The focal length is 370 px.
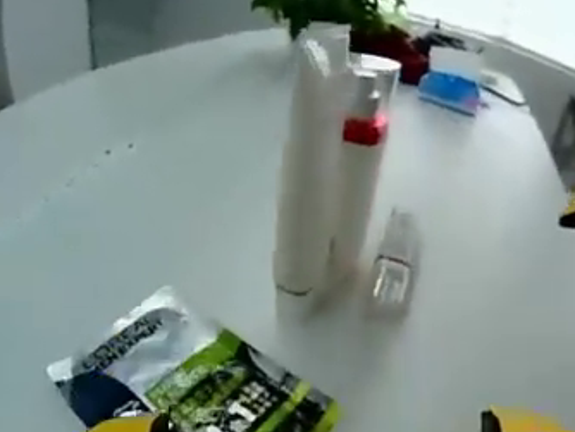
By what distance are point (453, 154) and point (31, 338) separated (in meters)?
0.568

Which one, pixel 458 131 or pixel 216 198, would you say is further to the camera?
pixel 458 131

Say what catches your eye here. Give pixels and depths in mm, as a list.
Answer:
- green sachet (217, 415): 183 mm
- tall white tube (305, 166): 171 mm
- blue box (450, 88): 684 mm
- red collar (364, 131): 208 mm

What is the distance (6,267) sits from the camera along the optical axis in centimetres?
26.9

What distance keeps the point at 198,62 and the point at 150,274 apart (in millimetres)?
792

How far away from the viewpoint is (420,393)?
20.3cm

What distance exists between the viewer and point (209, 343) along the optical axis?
0.225m

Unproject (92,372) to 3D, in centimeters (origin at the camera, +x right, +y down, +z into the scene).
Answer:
(-13.0, 9.7, 19.6)

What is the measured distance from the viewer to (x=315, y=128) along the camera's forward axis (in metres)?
0.160

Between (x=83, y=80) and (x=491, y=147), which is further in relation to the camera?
(x=83, y=80)

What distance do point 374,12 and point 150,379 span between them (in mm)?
936

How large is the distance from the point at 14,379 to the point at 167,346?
4.87 inches

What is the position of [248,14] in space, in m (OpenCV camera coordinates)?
(-0.283, -1.393, 2.228)

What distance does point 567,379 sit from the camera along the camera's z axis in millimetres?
202

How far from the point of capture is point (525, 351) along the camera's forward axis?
227 millimetres

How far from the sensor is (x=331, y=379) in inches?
8.31

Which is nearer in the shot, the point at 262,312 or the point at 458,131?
the point at 262,312

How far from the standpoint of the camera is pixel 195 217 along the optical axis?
340mm
